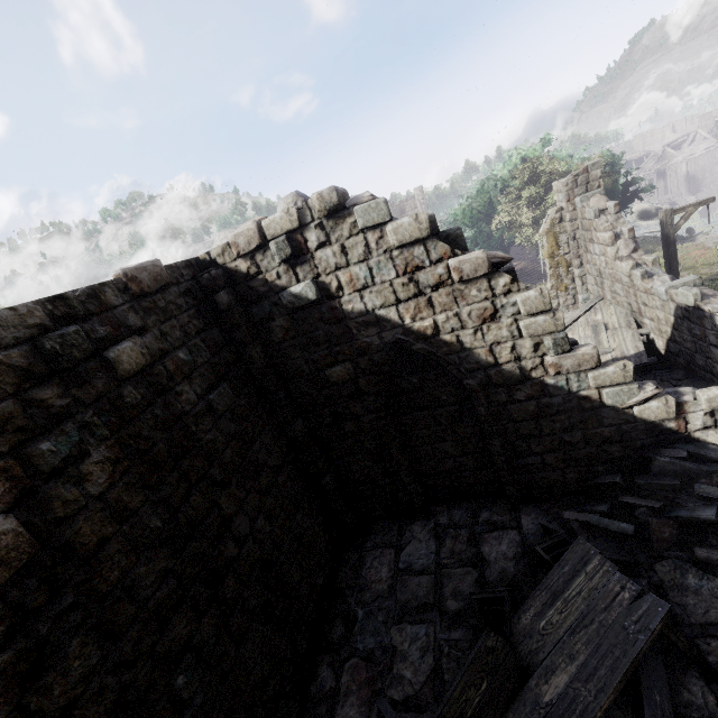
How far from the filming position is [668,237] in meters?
12.5

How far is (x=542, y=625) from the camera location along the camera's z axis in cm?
498

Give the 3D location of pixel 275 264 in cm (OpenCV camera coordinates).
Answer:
(-149, -169, 638)

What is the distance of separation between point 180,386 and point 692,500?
8.16m

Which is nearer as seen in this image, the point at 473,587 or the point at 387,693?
the point at 387,693

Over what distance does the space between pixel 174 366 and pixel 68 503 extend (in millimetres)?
2143

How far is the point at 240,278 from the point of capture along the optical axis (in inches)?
259

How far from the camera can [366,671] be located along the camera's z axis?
5793 millimetres

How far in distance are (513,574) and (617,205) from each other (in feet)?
38.8

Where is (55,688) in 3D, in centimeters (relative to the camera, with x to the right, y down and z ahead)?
(-250, 271, 295)

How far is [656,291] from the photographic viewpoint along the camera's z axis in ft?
31.9

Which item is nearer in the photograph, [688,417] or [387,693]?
[387,693]

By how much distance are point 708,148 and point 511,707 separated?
291 ft

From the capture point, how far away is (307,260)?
20.6 feet

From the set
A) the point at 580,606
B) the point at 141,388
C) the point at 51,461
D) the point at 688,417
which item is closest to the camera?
the point at 51,461

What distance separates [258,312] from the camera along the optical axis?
6.77 metres

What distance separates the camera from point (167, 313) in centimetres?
532

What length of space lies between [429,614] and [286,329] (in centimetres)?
564

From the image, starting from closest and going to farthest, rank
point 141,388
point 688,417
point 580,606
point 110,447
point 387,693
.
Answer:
1. point 110,447
2. point 141,388
3. point 580,606
4. point 387,693
5. point 688,417

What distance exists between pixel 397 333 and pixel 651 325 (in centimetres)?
895

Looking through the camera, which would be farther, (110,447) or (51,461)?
(110,447)

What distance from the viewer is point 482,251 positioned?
5727 mm

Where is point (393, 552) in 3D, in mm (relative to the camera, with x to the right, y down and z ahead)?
(716, 4051, 7516)
